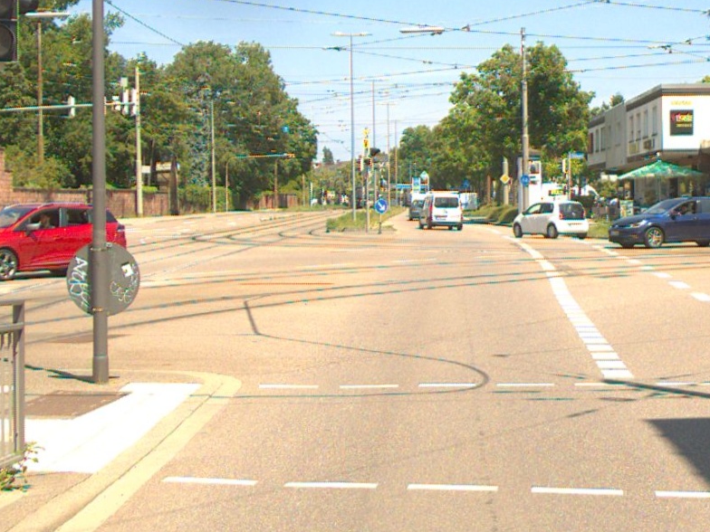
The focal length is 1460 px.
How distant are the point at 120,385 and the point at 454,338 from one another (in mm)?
4909

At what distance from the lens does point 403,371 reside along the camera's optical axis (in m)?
13.3

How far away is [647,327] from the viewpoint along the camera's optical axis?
1704 centimetres

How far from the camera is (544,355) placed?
14.2m

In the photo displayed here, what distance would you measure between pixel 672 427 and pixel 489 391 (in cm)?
221

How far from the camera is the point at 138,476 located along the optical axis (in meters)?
8.42

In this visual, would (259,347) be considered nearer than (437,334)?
Yes

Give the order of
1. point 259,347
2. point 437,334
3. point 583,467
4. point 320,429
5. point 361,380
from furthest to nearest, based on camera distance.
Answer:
point 437,334, point 259,347, point 361,380, point 320,429, point 583,467

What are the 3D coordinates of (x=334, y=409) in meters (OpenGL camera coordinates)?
(-0.15, -1.03, -11.12)

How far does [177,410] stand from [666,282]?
51.7ft

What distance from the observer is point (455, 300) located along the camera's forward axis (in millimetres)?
21870

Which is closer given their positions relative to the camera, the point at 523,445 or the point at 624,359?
the point at 523,445

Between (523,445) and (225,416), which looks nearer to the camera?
(523,445)

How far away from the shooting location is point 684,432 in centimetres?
968

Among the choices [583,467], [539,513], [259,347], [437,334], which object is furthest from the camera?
[437,334]

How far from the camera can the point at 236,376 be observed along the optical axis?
510 inches

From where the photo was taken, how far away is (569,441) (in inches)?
367

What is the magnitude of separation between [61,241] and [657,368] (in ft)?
62.9

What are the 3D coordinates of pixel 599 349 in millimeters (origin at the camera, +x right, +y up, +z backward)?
(2451, -805, -14554)

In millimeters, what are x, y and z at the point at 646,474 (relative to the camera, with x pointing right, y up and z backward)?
(1658, -1136, -8284)

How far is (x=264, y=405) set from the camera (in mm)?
11175

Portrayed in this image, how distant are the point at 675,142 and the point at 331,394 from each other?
66.7 metres

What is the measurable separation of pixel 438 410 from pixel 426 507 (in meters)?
3.36
